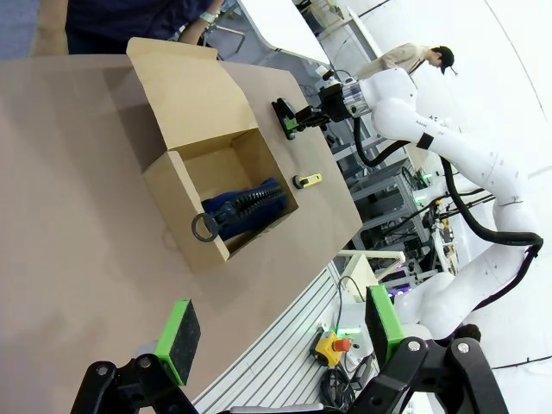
**Question:** What depth does the camera see the surface at (504, 127) at?
**Answer:** 2.98 metres

**Question:** I need the actual distance from the surface at (488, 37) to the surface at (133, 157), not the on-screen one.
**Answer:** 4.12 metres

**Question:** What distance is the surface at (501, 129) from the camera at?
**Answer:** 3.01 metres

**Question:** How far does the surface at (488, 37) lie from the point of view of this shot?
**Answer:** 2.74 metres

**Question:** Range to the surface at (323, 20)?
**Answer:** 3.50 metres

**Question:** Could you work out the distance between the surface at (323, 20) and the surface at (270, 253)?
**Answer:** 3.88 metres

**Question:** Work out which of the surface at (270, 253) and the surface at (133, 157) is closer to the camera.
**Answer:** the surface at (133, 157)

